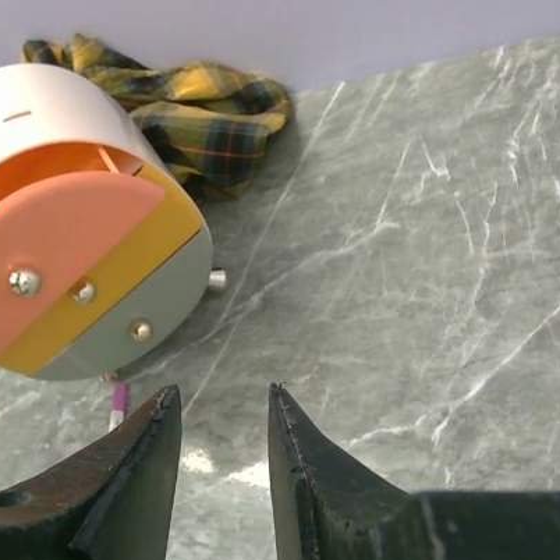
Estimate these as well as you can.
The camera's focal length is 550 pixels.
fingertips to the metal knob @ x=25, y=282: 263mm.
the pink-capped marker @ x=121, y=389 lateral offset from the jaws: Left 122mm.
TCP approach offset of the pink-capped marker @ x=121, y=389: 238mm.
